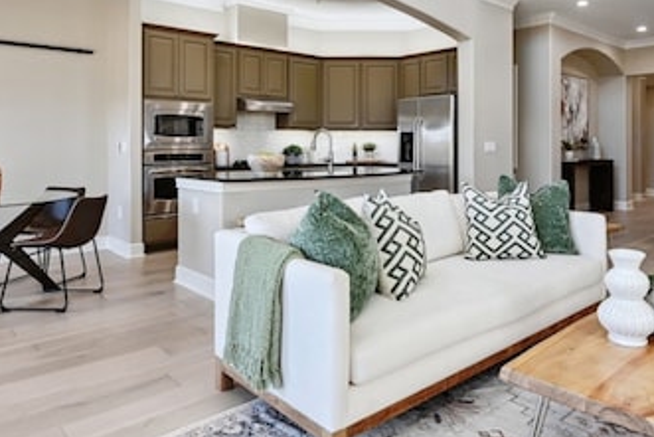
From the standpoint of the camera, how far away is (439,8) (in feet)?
15.7

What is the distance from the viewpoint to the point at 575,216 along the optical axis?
10.5 feet

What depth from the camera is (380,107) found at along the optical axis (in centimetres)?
732

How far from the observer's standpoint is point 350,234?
2.16 meters

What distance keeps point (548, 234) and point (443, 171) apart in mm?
3063

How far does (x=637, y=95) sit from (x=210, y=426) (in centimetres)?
967

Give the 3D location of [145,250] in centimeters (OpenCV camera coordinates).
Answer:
(-192, 30, 580)

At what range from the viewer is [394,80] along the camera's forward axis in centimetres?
721

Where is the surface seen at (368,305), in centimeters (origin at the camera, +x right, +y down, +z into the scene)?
(20, 37, 227)

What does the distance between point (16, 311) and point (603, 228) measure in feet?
13.2

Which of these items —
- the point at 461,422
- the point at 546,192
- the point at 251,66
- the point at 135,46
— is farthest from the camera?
the point at 251,66

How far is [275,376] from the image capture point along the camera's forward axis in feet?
6.98

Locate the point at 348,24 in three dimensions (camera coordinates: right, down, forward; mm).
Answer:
(355, -2971, 7427)

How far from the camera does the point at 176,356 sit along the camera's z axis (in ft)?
10.0

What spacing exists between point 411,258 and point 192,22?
521cm

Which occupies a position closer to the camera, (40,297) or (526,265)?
(526,265)

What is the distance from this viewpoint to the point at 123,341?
3.32 m

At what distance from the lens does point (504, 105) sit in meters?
5.61

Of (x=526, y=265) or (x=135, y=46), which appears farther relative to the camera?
(x=135, y=46)

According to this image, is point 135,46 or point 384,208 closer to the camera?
point 384,208

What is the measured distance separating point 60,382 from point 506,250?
2.47m

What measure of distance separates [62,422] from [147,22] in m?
4.70

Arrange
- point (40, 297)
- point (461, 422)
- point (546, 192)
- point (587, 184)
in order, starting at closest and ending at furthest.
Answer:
point (461, 422) < point (546, 192) < point (40, 297) < point (587, 184)
